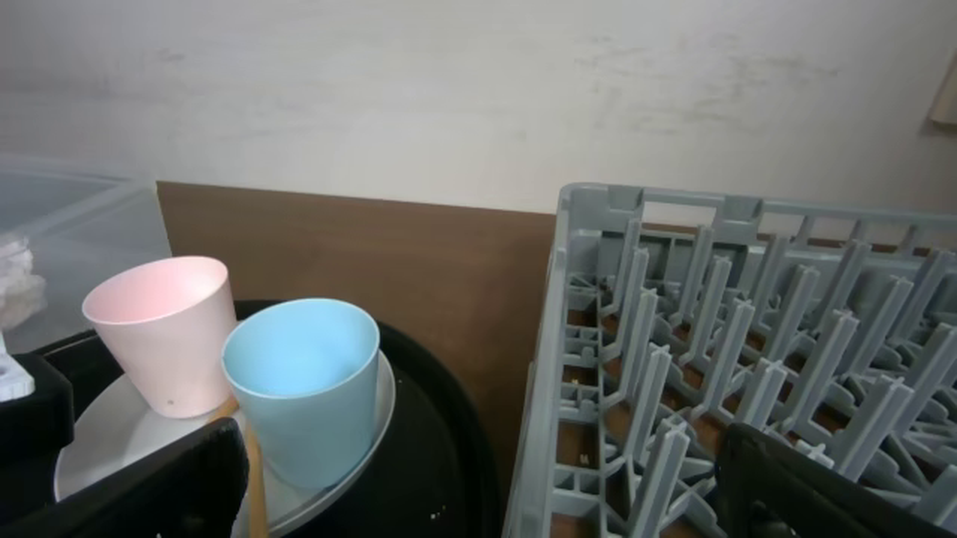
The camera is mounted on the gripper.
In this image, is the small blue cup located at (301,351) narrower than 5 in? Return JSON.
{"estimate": true}

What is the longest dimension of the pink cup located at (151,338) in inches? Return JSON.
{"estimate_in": 4.0}

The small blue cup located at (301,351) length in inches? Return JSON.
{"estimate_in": 3.8}

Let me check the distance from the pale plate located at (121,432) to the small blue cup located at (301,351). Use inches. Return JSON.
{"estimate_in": 5.0}

